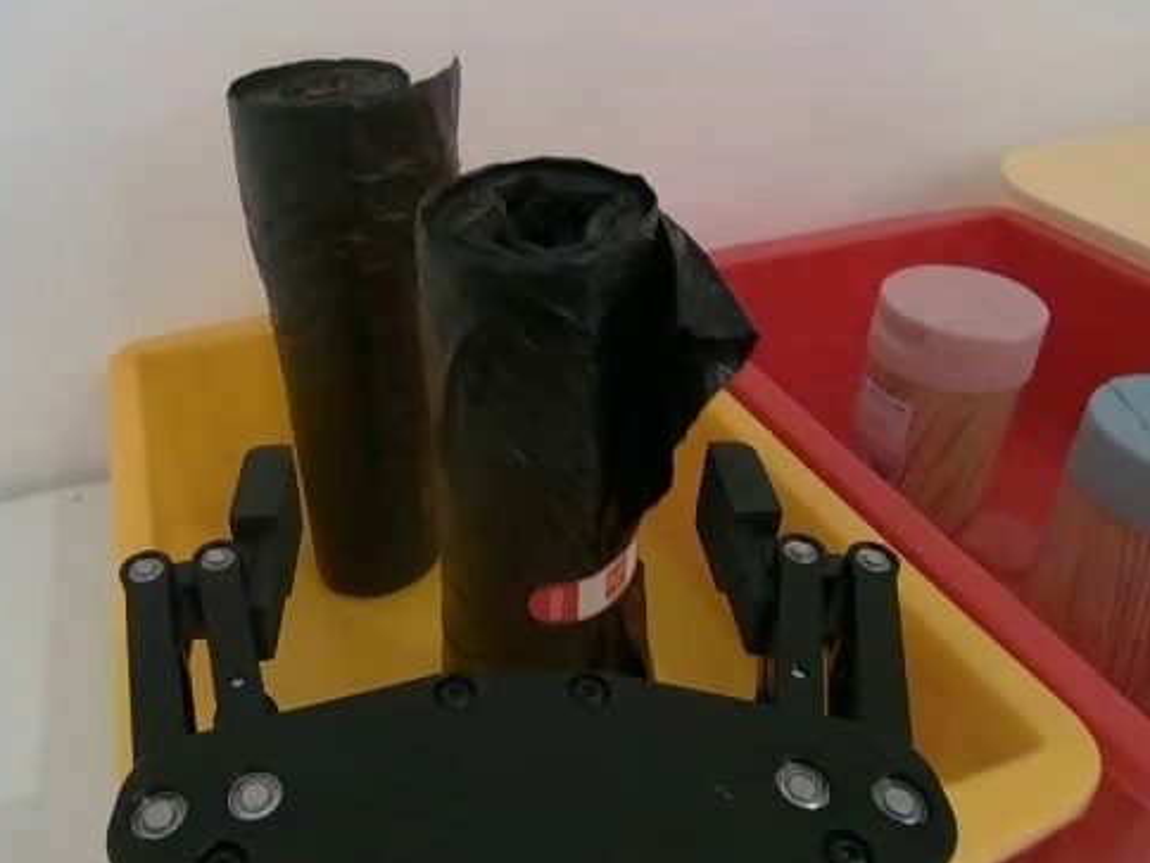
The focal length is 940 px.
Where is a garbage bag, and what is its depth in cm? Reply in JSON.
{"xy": [528, 369], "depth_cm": 15.3}
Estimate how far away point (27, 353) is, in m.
0.345
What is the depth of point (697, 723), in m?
0.115
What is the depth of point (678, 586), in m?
0.316
